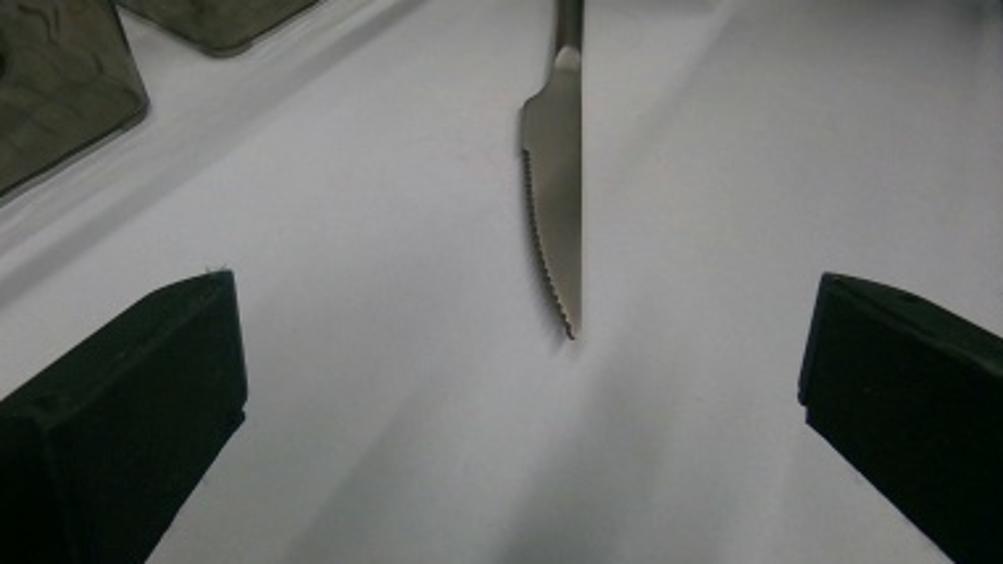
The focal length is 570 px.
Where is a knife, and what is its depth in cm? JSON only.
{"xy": [551, 114], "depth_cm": 20.6}
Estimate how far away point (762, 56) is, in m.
0.253
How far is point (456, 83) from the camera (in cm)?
21.7
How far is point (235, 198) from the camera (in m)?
0.172
